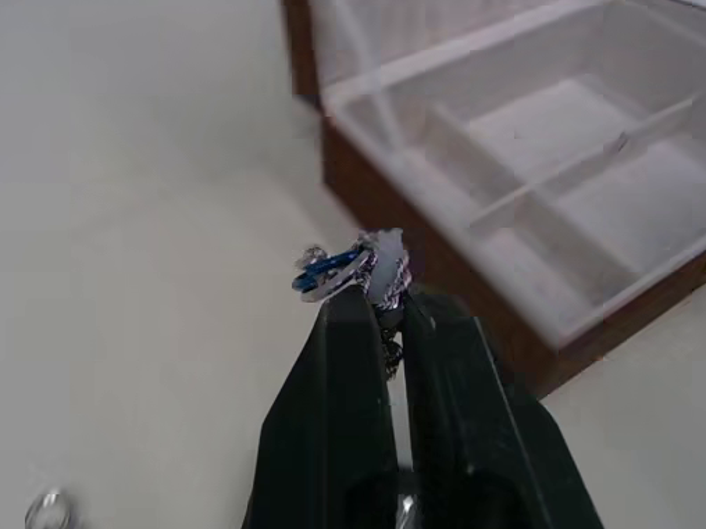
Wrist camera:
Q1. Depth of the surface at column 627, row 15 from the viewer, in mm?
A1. The surface at column 627, row 15 sits about 356 millimetres away.

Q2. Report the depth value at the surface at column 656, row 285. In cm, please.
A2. Approximately 21.7 centimetres.

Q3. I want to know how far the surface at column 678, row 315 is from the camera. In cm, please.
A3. 26.8 centimetres.

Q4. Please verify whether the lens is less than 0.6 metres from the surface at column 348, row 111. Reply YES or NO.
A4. YES

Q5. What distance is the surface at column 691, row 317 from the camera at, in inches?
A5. Maybe 10.5 inches.

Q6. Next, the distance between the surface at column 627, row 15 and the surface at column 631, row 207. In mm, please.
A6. approx 146 millimetres

